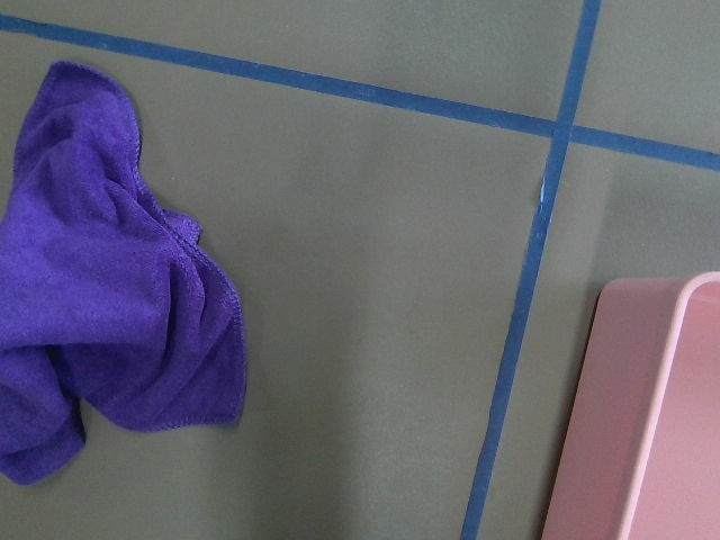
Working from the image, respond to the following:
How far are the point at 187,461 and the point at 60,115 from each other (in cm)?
23.0

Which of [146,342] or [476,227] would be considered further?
[476,227]

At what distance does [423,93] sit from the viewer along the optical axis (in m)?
0.315

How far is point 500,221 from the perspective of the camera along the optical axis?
1.037 ft

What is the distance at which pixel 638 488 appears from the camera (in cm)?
22.2

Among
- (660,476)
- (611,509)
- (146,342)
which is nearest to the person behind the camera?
(611,509)

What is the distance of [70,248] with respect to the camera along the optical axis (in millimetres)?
291

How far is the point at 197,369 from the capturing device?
1.068 ft

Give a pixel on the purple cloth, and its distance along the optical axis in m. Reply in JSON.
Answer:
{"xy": [102, 305], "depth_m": 0.277}

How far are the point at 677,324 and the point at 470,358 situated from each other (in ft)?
0.424

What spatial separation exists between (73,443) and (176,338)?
4.13 inches

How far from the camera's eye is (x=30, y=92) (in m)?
0.333

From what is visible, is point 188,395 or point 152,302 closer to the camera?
point 152,302

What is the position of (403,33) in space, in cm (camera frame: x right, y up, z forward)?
(2.5, 14.2, 31.4)

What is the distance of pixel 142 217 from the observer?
0.307 m

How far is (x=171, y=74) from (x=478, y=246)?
0.718 ft

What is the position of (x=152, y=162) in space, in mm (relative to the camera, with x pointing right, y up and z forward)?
(-132, 67, 330)

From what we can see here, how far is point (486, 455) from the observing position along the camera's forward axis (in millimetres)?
324
